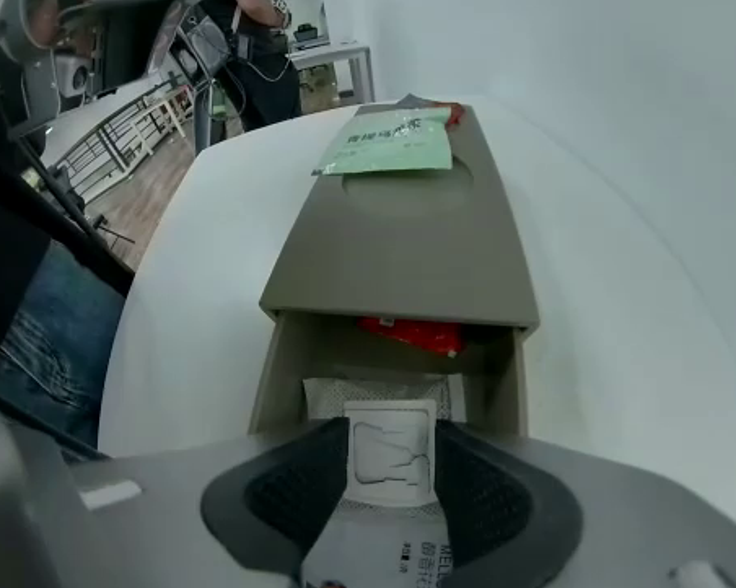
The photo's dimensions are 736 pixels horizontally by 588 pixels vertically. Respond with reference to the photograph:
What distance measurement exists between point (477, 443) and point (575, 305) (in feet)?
0.48

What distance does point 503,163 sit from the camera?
256mm

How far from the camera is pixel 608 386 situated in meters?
0.11

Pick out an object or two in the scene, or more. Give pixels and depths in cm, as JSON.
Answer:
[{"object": "box", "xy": [398, 241], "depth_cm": 11.5}]

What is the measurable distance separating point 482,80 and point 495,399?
0.63 metres

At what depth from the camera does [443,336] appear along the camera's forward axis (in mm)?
137

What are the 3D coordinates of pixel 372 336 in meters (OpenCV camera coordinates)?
(0.002, 0.027, 0.152)

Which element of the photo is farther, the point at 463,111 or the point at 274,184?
the point at 274,184

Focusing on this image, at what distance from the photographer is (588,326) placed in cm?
13.9

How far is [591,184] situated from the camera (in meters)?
0.22

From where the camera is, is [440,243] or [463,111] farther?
[463,111]

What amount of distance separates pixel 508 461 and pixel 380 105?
30.0 centimetres

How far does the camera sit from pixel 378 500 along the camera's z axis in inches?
3.96

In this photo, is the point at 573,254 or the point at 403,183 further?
the point at 573,254

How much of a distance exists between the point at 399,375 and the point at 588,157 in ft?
1.26

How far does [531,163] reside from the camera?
25.2cm

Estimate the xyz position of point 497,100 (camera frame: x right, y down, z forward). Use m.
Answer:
(0.253, -0.399, 0.386)

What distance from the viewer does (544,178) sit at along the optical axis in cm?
23.3
